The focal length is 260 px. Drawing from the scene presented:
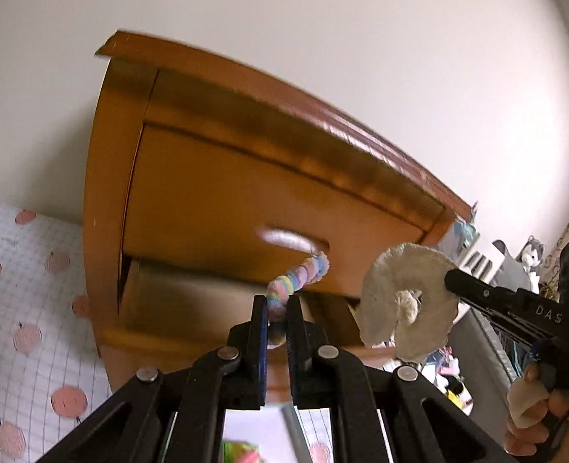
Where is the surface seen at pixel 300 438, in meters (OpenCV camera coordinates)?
(0.037, 0.398, 0.380)

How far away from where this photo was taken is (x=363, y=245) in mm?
348

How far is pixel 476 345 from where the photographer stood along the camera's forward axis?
2.658ft

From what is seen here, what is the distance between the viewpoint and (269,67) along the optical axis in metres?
0.452

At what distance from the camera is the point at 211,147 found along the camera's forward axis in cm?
22.3

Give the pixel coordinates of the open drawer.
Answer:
(185,304)

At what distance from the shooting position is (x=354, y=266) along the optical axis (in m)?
0.370

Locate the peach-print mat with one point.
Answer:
(22, 338)

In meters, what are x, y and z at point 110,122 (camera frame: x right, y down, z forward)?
(-0.153, -0.098, 0.177)

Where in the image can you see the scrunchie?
[404,296]

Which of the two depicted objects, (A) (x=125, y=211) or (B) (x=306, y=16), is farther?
(B) (x=306, y=16)

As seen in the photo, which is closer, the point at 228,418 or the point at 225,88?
the point at 225,88

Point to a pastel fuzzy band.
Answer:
(301,275)

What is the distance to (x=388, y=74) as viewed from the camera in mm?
507

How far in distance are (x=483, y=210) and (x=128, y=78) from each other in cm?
132.1

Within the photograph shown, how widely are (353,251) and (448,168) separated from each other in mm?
647

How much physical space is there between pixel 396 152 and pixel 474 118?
2.307ft

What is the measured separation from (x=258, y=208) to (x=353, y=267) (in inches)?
7.04

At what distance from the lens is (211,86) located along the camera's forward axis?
18.6cm

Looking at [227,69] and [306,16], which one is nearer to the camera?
[227,69]

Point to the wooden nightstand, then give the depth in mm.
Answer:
[211, 199], 252 mm

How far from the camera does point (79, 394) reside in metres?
0.268
